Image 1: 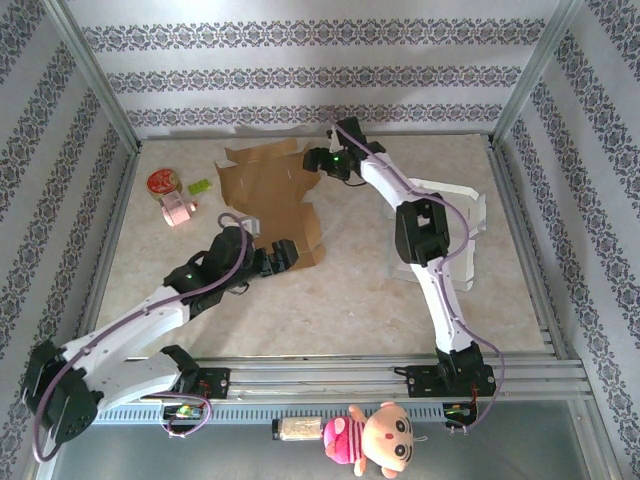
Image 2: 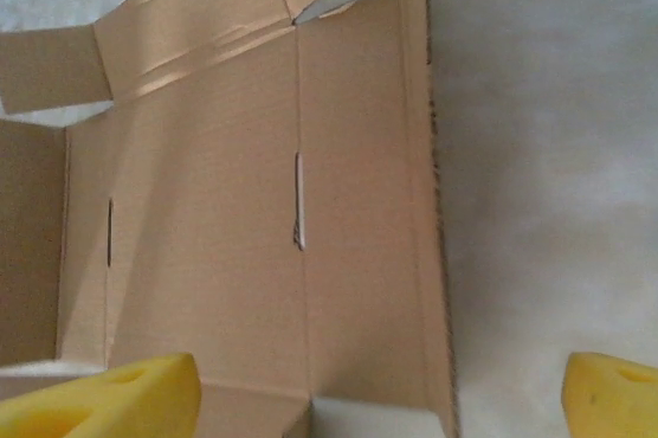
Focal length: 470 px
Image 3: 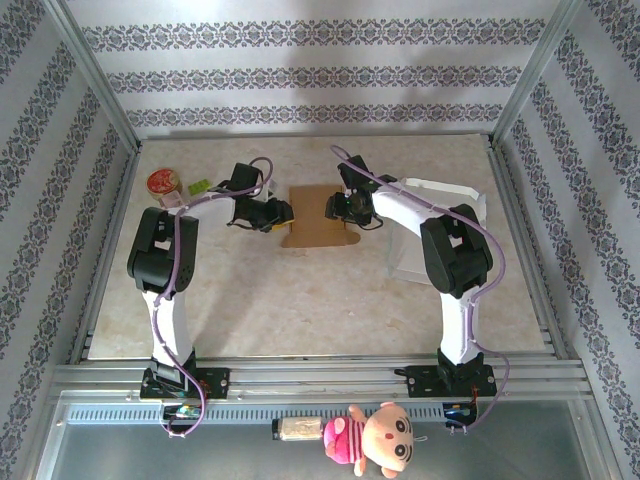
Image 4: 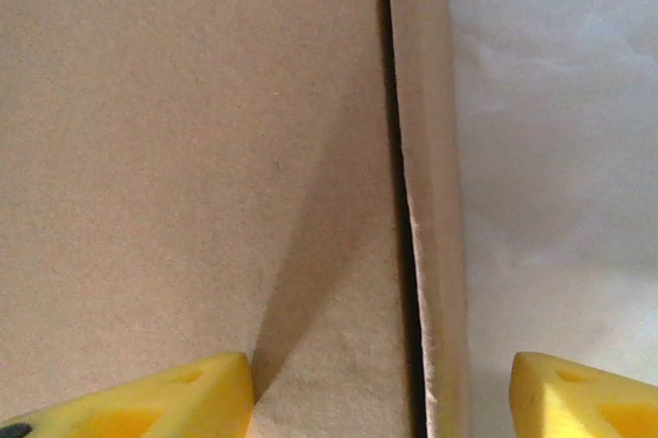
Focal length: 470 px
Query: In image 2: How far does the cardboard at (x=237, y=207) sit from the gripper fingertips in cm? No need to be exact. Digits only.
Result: 14
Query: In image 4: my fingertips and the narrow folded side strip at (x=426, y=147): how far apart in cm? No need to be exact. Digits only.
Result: 5
